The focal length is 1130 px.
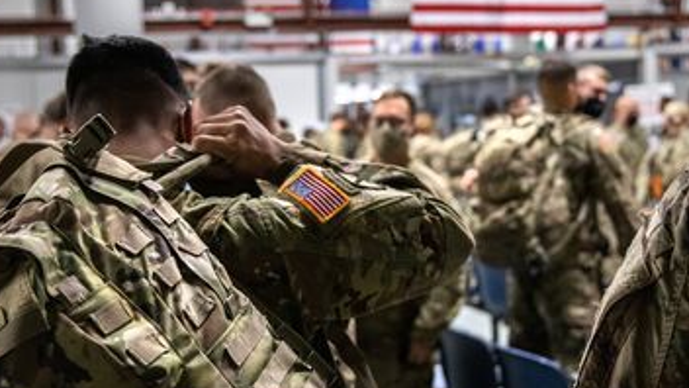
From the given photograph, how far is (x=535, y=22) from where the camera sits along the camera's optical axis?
26.9 feet

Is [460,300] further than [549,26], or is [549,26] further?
[549,26]

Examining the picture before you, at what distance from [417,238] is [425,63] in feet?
39.9

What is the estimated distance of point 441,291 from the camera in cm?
445

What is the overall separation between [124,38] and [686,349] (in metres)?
1.20

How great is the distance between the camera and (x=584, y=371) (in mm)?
1621

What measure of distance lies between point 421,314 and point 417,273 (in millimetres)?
2226

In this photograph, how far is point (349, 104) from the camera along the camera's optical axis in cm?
1600

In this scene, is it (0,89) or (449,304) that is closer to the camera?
(449,304)

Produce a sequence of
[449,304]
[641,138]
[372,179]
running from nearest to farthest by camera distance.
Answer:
[372,179] < [449,304] < [641,138]

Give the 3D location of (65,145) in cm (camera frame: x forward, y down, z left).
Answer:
(173, -7, 42)

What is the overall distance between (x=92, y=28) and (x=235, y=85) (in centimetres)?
211

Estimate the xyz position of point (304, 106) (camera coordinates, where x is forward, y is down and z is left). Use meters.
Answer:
(14.40, -1.10, 0.50)

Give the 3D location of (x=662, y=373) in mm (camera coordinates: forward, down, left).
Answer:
(1518, 244, -434)

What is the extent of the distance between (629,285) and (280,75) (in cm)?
1306

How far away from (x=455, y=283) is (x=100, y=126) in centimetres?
302

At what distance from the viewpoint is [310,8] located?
980 cm

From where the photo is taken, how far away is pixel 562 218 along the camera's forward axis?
5.43 meters

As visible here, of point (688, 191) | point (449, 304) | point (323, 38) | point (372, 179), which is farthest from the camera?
point (323, 38)

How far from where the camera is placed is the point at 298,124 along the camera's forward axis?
14391 mm

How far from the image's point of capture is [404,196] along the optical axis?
2219 millimetres

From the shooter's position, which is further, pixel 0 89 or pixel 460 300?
pixel 0 89

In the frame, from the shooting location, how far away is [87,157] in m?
1.73
